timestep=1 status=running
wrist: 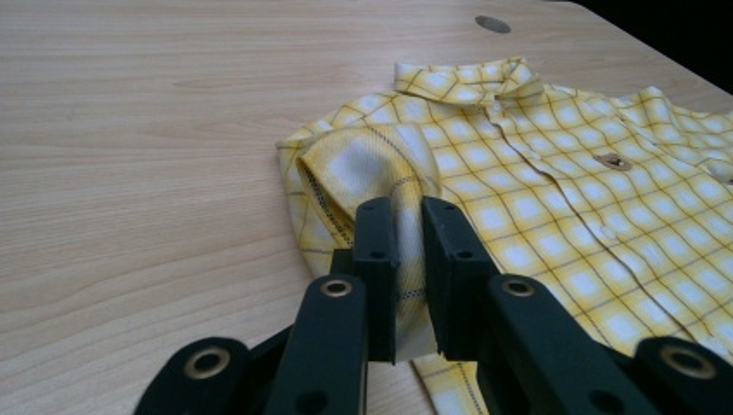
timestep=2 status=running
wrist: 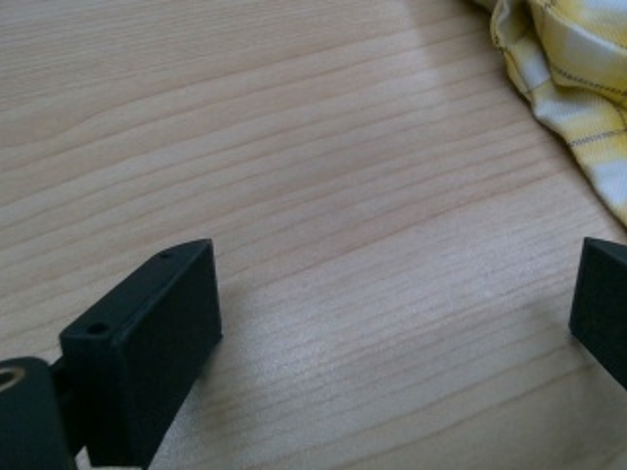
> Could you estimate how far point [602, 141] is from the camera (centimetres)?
About 11.5 cm from the camera.
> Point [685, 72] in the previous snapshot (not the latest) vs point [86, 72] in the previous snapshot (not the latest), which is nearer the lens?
Point [86, 72] in the previous snapshot (not the latest) is nearer the lens.
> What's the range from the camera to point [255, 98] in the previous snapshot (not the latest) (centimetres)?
The camera is 29.0 cm from point [255, 98] in the previous snapshot (not the latest).
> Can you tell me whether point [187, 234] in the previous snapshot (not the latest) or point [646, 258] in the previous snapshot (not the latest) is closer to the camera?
Point [187, 234] in the previous snapshot (not the latest) is nearer.
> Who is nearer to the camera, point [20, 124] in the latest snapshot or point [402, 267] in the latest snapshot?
Pretty sure it's point [402, 267] in the latest snapshot.
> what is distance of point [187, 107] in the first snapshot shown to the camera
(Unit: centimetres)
It's roughly 26.8 cm from the lens.
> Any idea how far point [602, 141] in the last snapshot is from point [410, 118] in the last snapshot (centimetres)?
Best guess: 5.6 cm.
